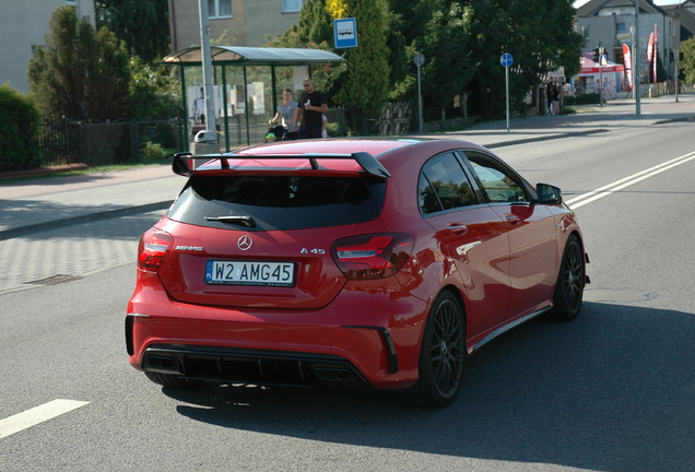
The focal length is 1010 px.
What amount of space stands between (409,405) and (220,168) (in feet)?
5.30

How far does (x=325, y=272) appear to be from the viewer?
496cm

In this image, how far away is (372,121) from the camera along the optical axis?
3803 centimetres

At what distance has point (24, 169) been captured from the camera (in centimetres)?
2380

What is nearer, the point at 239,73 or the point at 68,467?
the point at 68,467

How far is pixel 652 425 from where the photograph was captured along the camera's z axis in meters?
4.95

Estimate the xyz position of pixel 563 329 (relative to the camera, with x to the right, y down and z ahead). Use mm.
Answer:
(1536, 665, 7207)

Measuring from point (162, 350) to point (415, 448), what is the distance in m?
1.43

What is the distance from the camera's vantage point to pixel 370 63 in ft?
121

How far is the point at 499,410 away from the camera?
5.27 m

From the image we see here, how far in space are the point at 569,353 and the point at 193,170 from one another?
8.77 ft

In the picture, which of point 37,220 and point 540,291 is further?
point 37,220

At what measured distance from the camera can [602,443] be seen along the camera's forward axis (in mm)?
4703

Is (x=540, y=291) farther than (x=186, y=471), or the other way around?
(x=540, y=291)

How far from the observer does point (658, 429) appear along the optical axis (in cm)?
488

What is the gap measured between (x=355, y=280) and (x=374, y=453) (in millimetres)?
839

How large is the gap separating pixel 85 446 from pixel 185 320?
30.9 inches

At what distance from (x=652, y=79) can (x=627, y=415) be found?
65.5 m

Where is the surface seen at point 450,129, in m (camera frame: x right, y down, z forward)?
(4.49, -4.63, 44.03)

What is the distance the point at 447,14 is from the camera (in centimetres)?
4775

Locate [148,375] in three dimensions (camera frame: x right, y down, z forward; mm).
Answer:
(-1107, 773, 5621)

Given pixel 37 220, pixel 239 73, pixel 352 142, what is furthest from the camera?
pixel 239 73

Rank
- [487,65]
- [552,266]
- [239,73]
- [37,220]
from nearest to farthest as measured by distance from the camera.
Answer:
1. [552,266]
2. [37,220]
3. [239,73]
4. [487,65]
